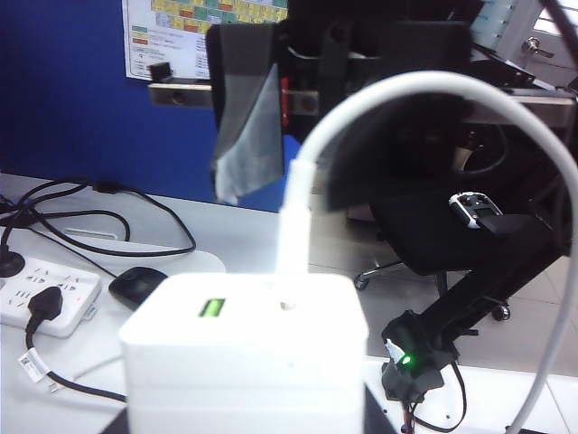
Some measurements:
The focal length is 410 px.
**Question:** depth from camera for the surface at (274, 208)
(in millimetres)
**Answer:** Its depth is about 844 millimetres.

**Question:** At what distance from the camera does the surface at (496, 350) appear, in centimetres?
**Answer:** Its depth is about 159.1 centimetres.

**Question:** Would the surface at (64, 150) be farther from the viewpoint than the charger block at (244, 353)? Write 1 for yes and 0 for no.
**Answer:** 1

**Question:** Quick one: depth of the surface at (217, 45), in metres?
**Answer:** I'd say 0.157 metres.

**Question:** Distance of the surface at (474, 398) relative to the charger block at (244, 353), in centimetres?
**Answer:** About 63.2 centimetres apart.

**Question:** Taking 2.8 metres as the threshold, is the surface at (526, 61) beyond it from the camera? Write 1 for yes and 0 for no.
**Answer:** 0

